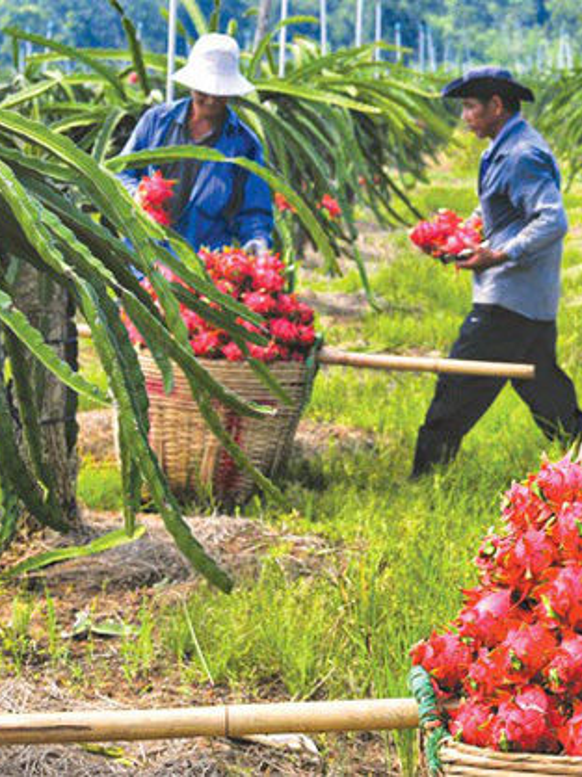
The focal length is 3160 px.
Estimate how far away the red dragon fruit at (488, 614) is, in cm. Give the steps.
Edge pixels: (509, 589), (462, 637)
True size ≈ 8.3 cm
Size in the image = √((509 - 462)² + (637 - 589)²) = 67 px
Depth = focal length × true size / size in the image = 3160 × 8.3 / 67 = 391.5 cm
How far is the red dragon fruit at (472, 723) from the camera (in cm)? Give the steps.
Edge pixels: (472, 701), (472, 745)
True size ≈ 5.3 cm
Size in the image = 745 - 701 = 44 px
Depth = focal length × true size / size in the image = 3160 × 5.3 / 44 = 380.6 cm
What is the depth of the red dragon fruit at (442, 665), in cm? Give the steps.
Edge pixels: (415, 645), (462, 687)
True size ≈ 7.9 cm
Size in the image = √((462 - 415)² + (687 - 645)²) = 63 px
Depth = focal length × true size / size in the image = 3160 × 7.9 / 63 = 396.3 cm
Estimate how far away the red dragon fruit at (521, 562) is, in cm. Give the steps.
Edge pixels: (523, 532), (523, 597)
True size ≈ 8.2 cm
Size in the image = 597 - 532 = 65 px
Depth = focal length × true size / size in the image = 3160 × 8.2 / 65 = 398.6 cm
